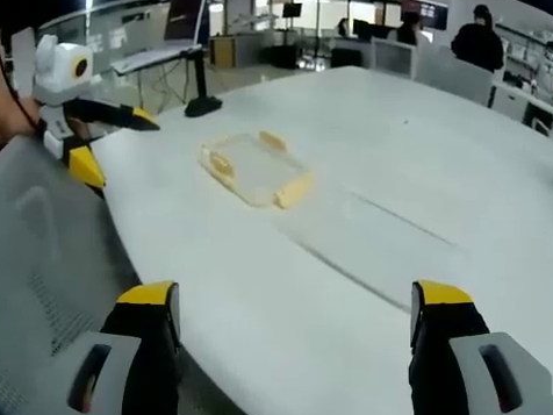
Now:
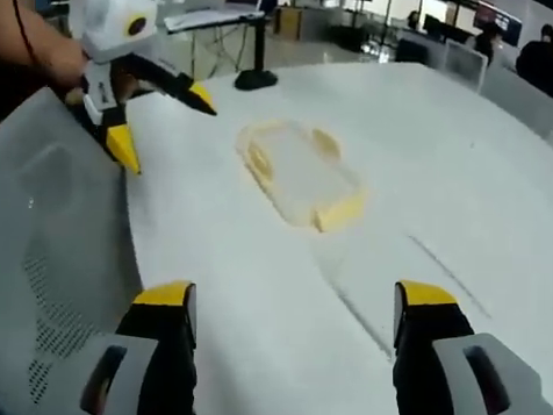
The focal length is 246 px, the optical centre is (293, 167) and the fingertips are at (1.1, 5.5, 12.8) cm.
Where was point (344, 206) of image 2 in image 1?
[298, 186]
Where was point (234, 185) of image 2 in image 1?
[199, 189]
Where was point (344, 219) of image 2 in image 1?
[301, 196]
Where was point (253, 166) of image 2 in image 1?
[216, 172]
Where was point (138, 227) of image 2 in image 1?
[124, 233]
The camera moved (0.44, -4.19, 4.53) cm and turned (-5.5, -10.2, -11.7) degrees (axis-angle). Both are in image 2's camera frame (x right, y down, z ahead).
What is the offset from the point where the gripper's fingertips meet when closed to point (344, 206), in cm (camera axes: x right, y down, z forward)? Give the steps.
In image 1: (298, 186)
Lens distortion: small
Without the rotation = (298, 186) rotated by (5.5, 10.2, 11.7) degrees = (340, 168)
Shift in y = 168 - 206 = -38 px
Pixels from centre = 168 - 167 = 1 px
Depth = (focal length * move down - pixels from centre * move ahead) / shift = (246 * (-4.19) - 1 * 4.53) / (-38) = (-1030.74 - 4.53) / (-38) = -1035.27 / (-38) = 27.2 cm
Right of the camera: about 5.8 cm
Down from the camera: about 4.4 cm
Offset = (right, down, depth) - fingertips = (5.8, 4.4, 27.2) - (1.1, 5.5, 12.8) = (4.7, -1.1, 14.4) cm
Between the fingers? no
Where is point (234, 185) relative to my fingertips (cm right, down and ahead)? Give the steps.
In image 1: (199, 189)
Lens distortion: small
Without the rotation = (199, 189) rotated by (5.5, 10.2, 11.7) degrees = (246, 151)
Shift in y = 151 - 185 = -34 px
Pixels from centre = 151 - 167 = -16 px
Depth = (focal length * move down - pixels from centre * move ahead) / shift = (246 * (-4.19) - (-16) * 4.53) / (-34) = (-1030.74 - (-72.48)) / (-34) = -958.26 / (-34) = 28.2 cm
Right of the camera = (x - centre x) * depth / focal length = (234 - 293) * 28.2 / 246 = -6.8 cm
Down from the camera = (y - centre y) * depth / focal length = (185 - 167) * 28.2 / 246 = 2.1 cm
Offset = (right, down, depth) - fingertips = (-6.8, 2.1, 28.2) - (1.1, 5.5, 12.8) = (-7.9, -3.4, 15.4) cm
Between the fingers? no
